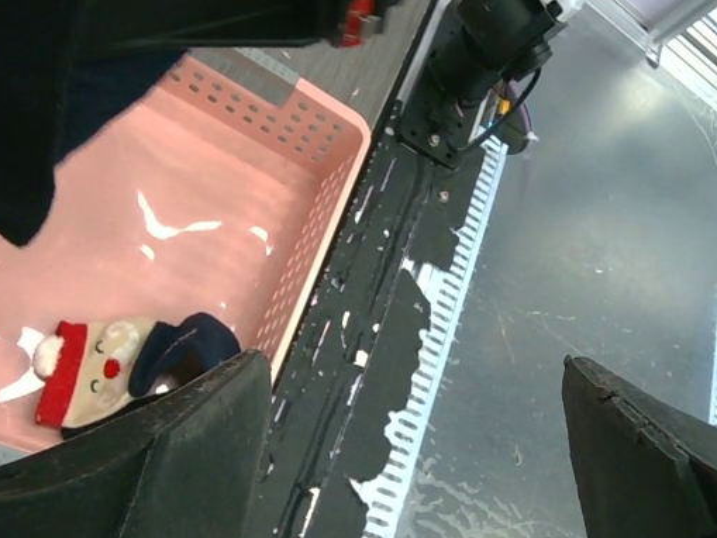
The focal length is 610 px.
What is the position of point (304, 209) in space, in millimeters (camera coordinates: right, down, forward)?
(-41, -47, 492)

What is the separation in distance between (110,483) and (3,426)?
1.176 feet

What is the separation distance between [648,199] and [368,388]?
0.441 m

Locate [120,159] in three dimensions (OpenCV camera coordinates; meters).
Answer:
(-0.168, -0.077, 0.454)

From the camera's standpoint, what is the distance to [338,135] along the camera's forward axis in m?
0.462

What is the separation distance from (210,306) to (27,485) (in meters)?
0.388

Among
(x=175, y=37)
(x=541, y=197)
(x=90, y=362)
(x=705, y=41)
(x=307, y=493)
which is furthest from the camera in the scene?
(x=705, y=41)

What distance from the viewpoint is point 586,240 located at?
2.076 ft

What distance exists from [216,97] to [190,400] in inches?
15.79

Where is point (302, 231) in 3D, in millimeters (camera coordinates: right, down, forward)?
(-42, -28, 478)

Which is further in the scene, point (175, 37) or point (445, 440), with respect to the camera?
point (445, 440)

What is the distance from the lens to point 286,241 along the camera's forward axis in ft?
1.580

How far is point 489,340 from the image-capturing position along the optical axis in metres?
0.541

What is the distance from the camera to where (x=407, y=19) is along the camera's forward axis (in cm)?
61.9

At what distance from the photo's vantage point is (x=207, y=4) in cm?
19.4

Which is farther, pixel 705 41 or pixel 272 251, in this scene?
pixel 705 41

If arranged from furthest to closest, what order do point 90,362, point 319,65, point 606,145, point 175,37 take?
point 606,145, point 319,65, point 90,362, point 175,37

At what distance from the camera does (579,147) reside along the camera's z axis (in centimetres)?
67.2

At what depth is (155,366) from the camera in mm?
374

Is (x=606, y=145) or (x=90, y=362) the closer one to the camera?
(x=90, y=362)

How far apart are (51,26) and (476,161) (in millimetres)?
470

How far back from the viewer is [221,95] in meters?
0.468

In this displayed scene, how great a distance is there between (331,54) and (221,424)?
1.648ft
